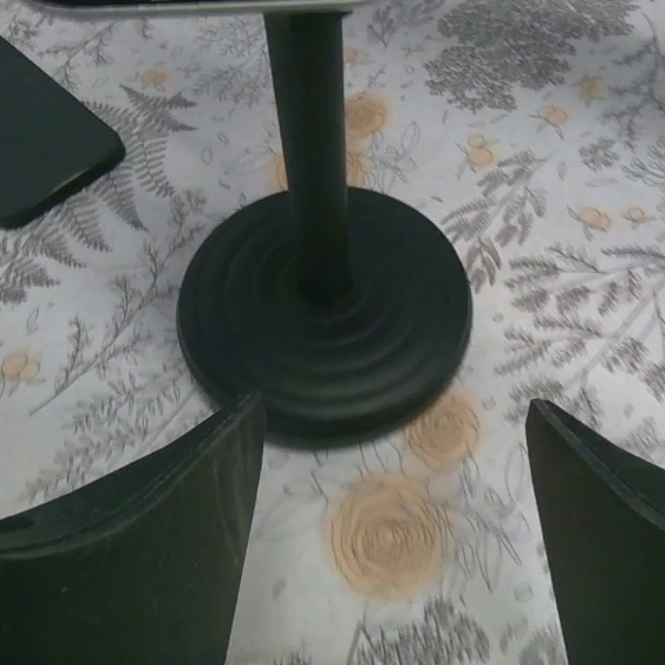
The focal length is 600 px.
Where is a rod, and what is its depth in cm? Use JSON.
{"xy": [304, 35], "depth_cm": 13.8}
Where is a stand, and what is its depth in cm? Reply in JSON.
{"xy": [324, 308], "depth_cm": 22.5}
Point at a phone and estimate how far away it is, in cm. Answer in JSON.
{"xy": [18, 144], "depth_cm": 29.0}
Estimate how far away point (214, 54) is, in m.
0.332
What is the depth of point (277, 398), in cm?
20.9
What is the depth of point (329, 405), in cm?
20.8
